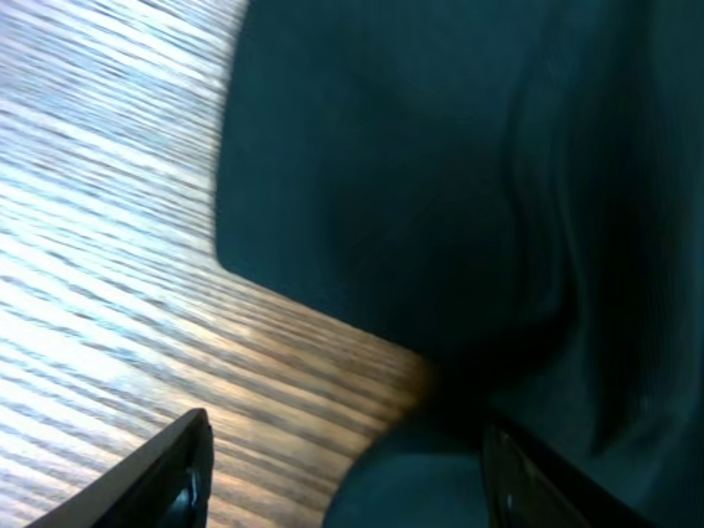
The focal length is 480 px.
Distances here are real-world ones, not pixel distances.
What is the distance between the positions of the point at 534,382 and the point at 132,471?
0.314 feet

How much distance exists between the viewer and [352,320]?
4.58 inches

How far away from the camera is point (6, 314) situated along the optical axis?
11.0cm

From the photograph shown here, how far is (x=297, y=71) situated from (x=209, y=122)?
21mm

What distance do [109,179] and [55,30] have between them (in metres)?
0.030

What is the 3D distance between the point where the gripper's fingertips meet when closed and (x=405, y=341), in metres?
0.031

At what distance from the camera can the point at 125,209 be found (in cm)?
10.5

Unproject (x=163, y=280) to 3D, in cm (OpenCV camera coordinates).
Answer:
(-4.4, 0.4, 11.0)

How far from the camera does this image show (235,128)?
3.98 inches

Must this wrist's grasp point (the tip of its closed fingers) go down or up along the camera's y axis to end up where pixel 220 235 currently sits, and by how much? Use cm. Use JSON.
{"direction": "up", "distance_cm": 4.1}

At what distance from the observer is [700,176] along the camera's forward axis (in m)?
0.110

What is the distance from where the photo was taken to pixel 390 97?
0.101 m

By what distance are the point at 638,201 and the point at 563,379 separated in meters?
0.047

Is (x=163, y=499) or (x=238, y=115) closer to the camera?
(x=163, y=499)

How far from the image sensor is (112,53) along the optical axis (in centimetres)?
9.5

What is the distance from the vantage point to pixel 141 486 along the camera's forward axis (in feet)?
0.212

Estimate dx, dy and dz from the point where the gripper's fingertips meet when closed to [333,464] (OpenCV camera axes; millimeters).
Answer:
(-4, 20, 34)

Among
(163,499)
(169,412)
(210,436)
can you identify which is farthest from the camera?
(169,412)

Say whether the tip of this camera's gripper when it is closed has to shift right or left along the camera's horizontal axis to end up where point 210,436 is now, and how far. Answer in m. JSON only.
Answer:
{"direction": "left", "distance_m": 0.027}

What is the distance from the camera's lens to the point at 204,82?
9.8cm

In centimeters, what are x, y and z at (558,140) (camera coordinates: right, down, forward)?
(4.6, -2.8, 10.6)

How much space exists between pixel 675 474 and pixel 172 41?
0.171 metres

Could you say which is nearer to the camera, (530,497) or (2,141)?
(530,497)

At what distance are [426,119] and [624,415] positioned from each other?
0.306 ft

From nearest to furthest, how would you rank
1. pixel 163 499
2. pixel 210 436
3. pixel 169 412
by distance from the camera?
pixel 163 499 < pixel 210 436 < pixel 169 412

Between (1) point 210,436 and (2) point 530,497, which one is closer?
(2) point 530,497

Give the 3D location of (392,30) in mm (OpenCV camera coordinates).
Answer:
(8, -48, 97)
